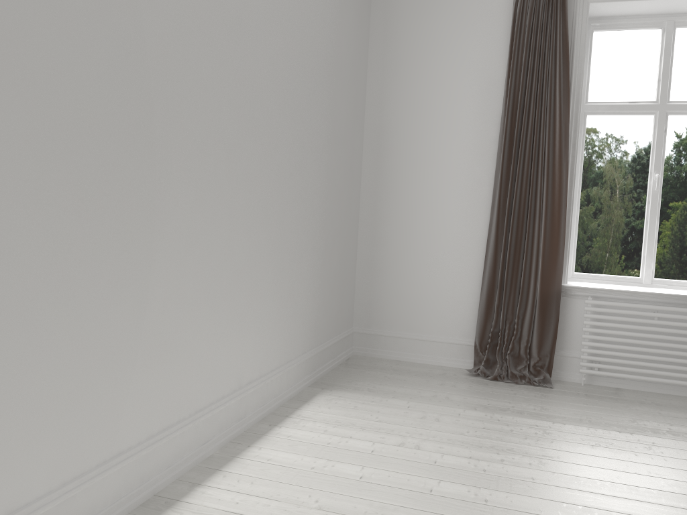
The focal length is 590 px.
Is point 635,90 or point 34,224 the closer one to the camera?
point 34,224

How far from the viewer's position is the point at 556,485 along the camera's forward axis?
8.03 feet

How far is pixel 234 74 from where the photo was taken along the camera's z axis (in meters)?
2.57

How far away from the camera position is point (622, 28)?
169 inches

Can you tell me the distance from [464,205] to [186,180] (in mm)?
2545

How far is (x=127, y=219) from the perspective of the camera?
6.43 feet

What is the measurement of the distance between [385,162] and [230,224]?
83.5 inches

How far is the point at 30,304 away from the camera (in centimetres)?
160

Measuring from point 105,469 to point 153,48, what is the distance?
1410 millimetres

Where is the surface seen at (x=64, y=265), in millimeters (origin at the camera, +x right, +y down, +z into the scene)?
(-802, 24, 1708)

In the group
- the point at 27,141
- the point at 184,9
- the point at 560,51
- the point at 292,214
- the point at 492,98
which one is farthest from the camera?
the point at 492,98

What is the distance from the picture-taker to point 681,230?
424cm

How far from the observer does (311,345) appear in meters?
3.76

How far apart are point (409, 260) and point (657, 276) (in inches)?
70.4

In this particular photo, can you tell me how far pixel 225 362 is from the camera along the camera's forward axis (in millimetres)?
2678

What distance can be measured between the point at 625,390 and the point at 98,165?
3633 millimetres

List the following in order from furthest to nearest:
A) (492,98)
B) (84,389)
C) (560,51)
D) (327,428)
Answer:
(492,98), (560,51), (327,428), (84,389)

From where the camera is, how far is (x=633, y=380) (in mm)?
4045

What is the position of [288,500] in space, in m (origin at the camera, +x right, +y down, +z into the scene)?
(-0.20, 0.90, 2.19)

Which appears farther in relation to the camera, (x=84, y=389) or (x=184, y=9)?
(x=184, y=9)

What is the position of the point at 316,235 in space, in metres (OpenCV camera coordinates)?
(-0.17, -0.14, 3.70)

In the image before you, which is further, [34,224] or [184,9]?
[184,9]

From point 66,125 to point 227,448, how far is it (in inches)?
62.3
